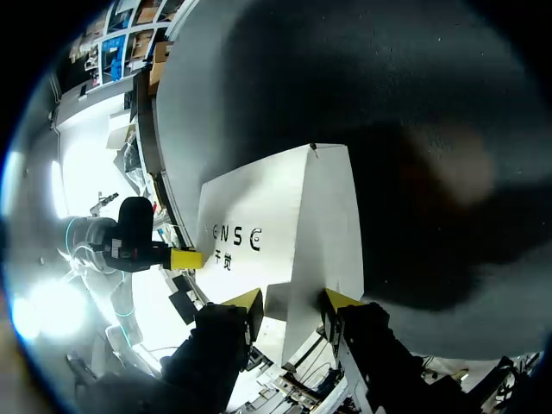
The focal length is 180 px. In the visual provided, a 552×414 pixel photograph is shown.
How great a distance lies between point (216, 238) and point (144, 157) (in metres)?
1.773

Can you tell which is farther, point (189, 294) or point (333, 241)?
point (189, 294)

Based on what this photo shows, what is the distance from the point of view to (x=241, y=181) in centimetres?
14.7

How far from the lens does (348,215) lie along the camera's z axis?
125 mm

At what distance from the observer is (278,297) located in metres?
0.101

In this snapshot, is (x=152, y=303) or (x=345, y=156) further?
(x=152, y=303)

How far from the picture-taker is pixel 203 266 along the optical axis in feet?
0.702

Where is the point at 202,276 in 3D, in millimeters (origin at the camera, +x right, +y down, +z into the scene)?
(-117, 75, 218)

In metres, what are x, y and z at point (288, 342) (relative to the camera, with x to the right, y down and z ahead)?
(0.000, 0.079, 0.099)

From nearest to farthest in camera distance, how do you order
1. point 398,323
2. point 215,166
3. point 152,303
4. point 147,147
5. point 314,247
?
point 314,247 < point 398,323 < point 215,166 < point 147,147 < point 152,303

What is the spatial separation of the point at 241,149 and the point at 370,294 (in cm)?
22.2

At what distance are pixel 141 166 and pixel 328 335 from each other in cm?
304.9

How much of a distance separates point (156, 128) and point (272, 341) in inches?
85.75

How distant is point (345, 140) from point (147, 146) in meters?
1.959

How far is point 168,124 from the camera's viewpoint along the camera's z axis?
407 millimetres

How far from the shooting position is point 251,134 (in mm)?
185

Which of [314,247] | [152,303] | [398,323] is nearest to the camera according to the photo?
[314,247]

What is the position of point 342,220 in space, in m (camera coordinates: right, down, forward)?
(0.036, 0.000, 0.117)

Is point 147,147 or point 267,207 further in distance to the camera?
point 147,147

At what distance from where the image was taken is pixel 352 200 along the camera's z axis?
12.6cm

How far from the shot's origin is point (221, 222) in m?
0.172

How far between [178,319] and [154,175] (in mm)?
2815

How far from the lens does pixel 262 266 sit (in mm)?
115
